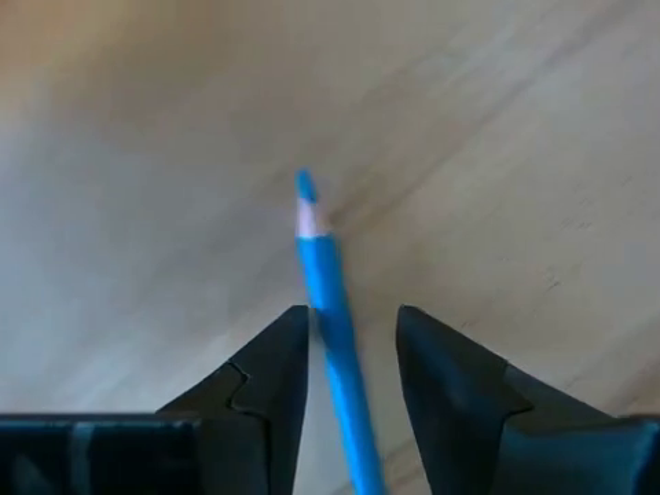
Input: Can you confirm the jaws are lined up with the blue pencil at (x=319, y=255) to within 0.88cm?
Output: No
